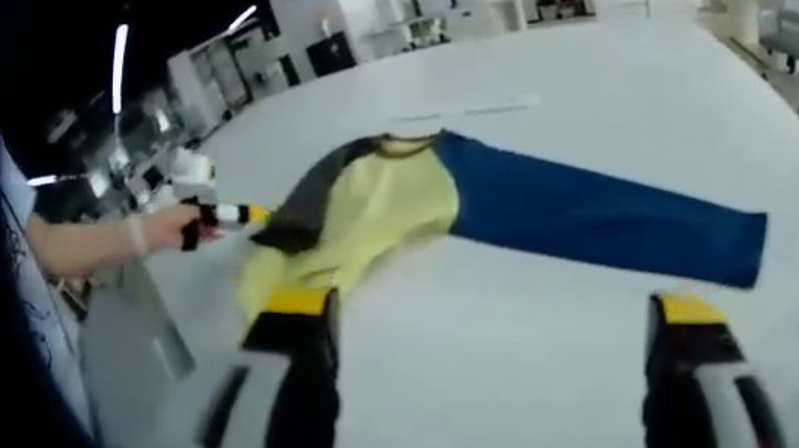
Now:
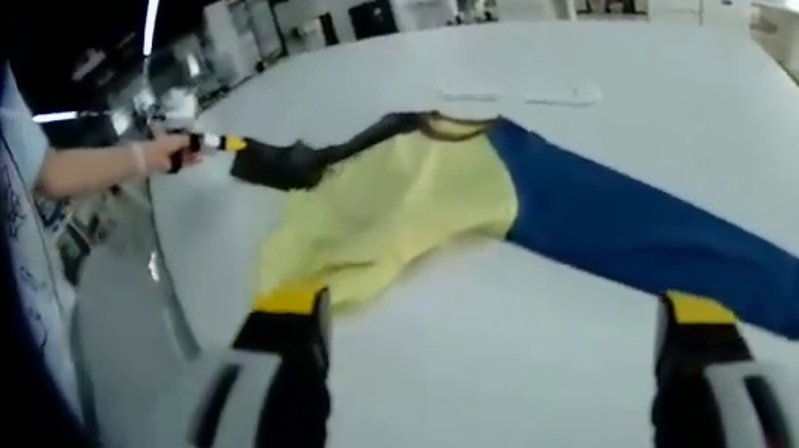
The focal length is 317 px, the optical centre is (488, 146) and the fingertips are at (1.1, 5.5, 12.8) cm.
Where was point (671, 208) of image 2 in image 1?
[603, 187]
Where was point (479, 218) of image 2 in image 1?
[426, 220]
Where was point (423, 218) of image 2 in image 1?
[379, 227]
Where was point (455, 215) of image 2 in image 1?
[406, 220]
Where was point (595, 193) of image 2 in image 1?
[531, 184]
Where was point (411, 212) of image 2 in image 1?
[369, 223]
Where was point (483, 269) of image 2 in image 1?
[434, 263]
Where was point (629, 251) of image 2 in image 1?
[568, 231]
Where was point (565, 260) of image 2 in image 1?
[508, 246]
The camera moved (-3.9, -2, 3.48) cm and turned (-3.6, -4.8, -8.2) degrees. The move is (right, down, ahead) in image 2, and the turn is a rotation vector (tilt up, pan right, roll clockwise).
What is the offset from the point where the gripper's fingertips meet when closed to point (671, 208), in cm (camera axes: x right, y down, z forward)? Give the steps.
Same point in image 1: (603, 187)
Lens distortion: too large to triangulate
Depth ≈ 27.7 cm
Right of the camera ≈ 18.4 cm
Down from the camera ≈ 6.2 cm
Offset = (right, down, depth) − fingertips = (18.4, 6.2, 27.7) − (1.1, 5.5, 12.8) = (17.3, 0.7, 14.9) cm
Would closing now pinch that exact spot? no
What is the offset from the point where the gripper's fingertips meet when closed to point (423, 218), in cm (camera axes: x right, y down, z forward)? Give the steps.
Same point in image 1: (379, 227)
Lens distortion: too large to triangulate
Depth ≈ 32.2 cm
Right of the camera ≈ -6.9 cm
Down from the camera ≈ 7.6 cm
Offset = (right, down, depth) − fingertips = (-6.9, 7.6, 32.2) − (1.1, 5.5, 12.8) = (-8.0, 2.1, 19.4) cm
Would closing now pinch that exact spot? no
